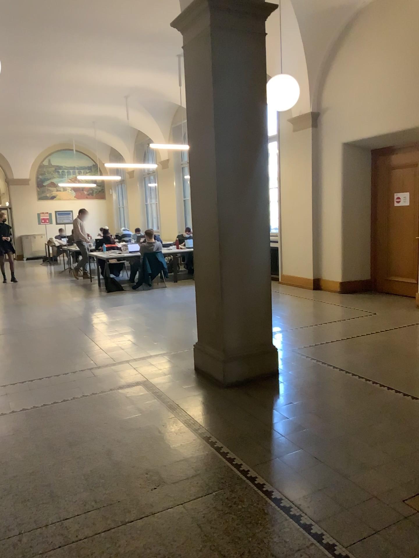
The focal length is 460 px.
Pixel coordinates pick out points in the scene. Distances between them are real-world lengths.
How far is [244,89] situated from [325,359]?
8.79 ft

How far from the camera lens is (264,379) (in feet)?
13.9

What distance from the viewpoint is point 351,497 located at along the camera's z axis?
8.13ft

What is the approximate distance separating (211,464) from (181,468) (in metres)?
0.19

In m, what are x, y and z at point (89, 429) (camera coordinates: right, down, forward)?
(-0.88, 1.16, 3.41)

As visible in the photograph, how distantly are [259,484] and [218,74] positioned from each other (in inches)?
124

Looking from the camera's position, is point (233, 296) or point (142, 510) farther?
point (233, 296)

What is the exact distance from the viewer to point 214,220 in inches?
160

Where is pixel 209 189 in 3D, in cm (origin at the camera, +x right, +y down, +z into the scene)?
(1, -72, 398)

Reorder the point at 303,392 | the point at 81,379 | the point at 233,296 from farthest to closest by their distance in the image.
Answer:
the point at 81,379
the point at 233,296
the point at 303,392

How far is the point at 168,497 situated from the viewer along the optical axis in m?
2.56

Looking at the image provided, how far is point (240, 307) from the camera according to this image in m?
4.17

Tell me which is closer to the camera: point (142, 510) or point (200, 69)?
point (142, 510)

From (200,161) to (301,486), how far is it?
2629 mm

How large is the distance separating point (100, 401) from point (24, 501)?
1367 mm

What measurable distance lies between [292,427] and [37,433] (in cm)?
186

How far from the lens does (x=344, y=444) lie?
3023mm

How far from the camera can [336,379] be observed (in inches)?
163

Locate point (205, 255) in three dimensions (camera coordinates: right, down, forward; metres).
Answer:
(-0.03, -0.16, 4.15)

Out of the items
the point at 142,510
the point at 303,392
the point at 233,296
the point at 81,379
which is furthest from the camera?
the point at 81,379

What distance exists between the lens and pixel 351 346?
4973 mm

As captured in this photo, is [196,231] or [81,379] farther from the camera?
[81,379]

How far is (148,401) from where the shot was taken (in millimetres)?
3883
